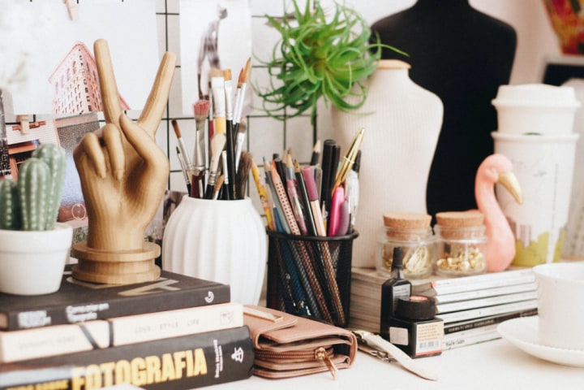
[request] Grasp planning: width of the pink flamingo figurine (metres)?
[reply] 0.05
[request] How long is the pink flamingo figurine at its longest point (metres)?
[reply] 0.13
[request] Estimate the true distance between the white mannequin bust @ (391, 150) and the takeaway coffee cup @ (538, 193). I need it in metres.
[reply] 0.20
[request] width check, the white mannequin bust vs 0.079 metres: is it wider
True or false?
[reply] True
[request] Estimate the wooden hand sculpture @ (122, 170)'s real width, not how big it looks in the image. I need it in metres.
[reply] 0.09
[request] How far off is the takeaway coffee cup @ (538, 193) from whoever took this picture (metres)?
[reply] 1.50
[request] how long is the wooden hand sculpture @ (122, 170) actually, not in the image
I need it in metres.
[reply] 0.22
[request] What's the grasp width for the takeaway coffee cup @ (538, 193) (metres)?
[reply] 0.09
